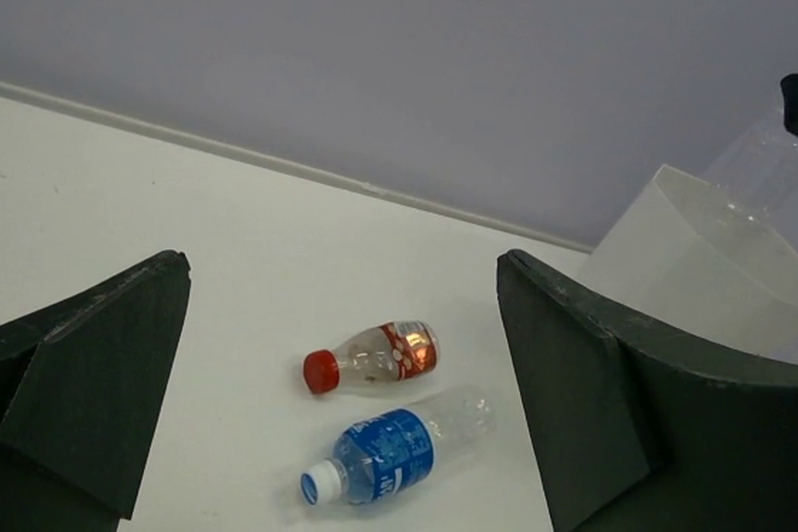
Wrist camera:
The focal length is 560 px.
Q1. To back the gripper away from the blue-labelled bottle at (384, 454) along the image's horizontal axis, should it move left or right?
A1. Left

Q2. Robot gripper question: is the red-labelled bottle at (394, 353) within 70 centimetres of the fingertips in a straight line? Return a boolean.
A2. True

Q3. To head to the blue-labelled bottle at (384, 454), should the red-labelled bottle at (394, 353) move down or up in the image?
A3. Down

